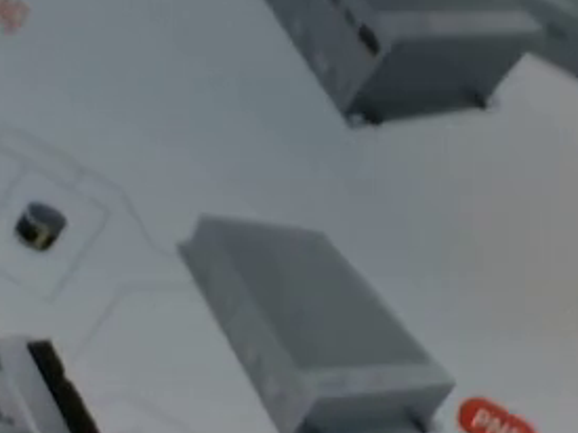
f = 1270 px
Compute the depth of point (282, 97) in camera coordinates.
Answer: Approx. 20.2 cm
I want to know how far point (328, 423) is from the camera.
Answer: Approx. 18.2 cm
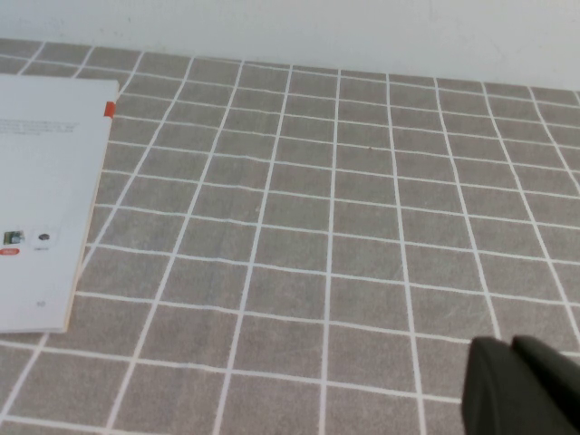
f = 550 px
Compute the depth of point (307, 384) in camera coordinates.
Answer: Approx. 28.4 cm
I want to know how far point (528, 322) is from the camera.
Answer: Approx. 33.0 cm
